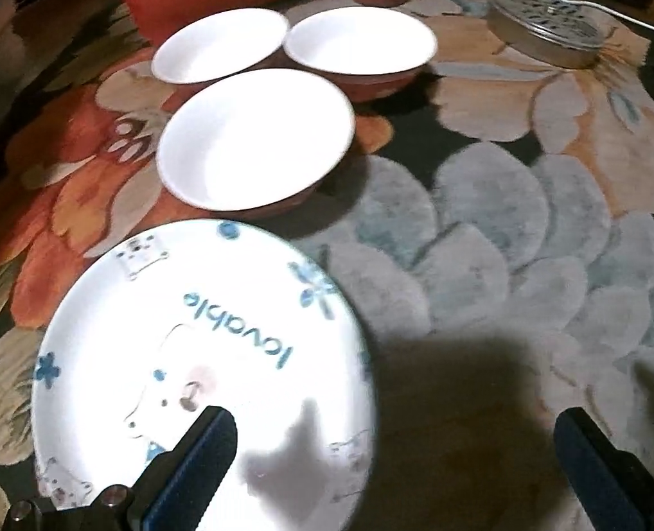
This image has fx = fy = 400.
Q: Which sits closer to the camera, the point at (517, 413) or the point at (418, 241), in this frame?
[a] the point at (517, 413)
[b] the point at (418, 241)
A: [a]
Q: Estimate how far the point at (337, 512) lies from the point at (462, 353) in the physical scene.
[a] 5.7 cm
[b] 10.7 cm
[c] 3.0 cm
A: [b]
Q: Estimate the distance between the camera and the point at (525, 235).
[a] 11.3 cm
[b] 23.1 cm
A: [b]
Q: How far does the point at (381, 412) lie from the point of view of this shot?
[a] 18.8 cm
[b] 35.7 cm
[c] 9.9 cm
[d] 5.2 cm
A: [a]
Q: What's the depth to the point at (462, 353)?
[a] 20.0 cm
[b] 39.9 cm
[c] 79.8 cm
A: [a]
